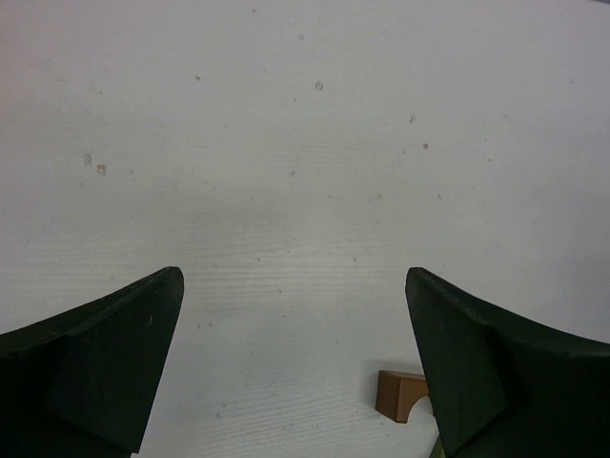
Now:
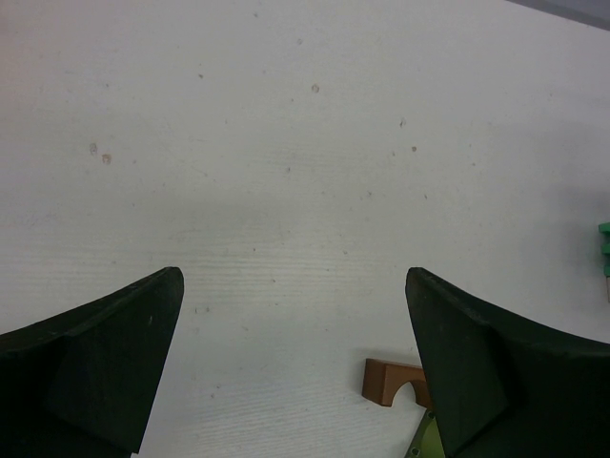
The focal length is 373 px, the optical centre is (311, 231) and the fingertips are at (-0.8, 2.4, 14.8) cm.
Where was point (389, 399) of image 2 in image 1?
[404, 415]
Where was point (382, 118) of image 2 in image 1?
[391, 115]
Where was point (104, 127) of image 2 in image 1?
[98, 136]
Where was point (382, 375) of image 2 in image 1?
[397, 388]
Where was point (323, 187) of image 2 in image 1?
[330, 190]
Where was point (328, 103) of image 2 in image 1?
[333, 101]
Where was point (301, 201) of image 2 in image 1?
[307, 207]
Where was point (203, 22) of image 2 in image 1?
[198, 21]
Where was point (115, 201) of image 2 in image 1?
[112, 214]
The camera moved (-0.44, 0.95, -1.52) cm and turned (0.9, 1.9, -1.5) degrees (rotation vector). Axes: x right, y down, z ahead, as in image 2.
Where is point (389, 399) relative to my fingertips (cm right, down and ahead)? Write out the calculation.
Match in image 1: (404, 415)
Lens distortion: small
Corrected for the turn = (404, 415) rotated by (-0.9, -1.9, 1.5) degrees = (387, 423)
Disparity in y = 423 - 399 = 24 px
Pixels from centre = 423 - 231 = 192 px
Depth = (focal length * move down - pixels from centre * move ahead) / disparity = (373 * 0.95 - 192 * (-1.52)) / 24 = (354.35 - (-291.84)) / 24 = 646.19 / 24 = 26.9 cm
Right of the camera = (x - centre x) * depth / focal length = (389 - 311) * 26.9 / 373 = 5.6 cm
Down from the camera = (y - centre y) * depth / focal length = (399 - 231) * 26.9 / 373 = 12.1 cm
Offset = (right, down, depth) - fingertips = (5.6, 12.1, 26.9) - (-0.8, 2.4, 14.8) = (6.4, 9.7, 12.1) cm
Between the fingers? no
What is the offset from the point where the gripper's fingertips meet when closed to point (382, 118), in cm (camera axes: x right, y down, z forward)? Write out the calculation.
Match in image 1: (391, 115)
Lens distortion: small
Corrected for the turn = (391, 115) rotated by (-0.9, -1.9, 1.5) degrees = (381, 124)
Disparity in y = 124 - 118 = 6 px, too small to triangulate
Estimated depth ~ 34.7 cm
Right of the camera = (x - centre x) * depth / focal length = (382 - 311) * 34.7 / 373 = 6.6 cm
Down from the camera = (y - centre y) * depth / focal length = (118 - 231) * 34.7 / 373 = -10.5 cm
Offset = (right, down, depth) - fingertips = (6.6, -10.5, 34.7) - (-0.8, 2.4, 14.8) = (7.4, -12.9, 19.9) cm
Between the fingers? no
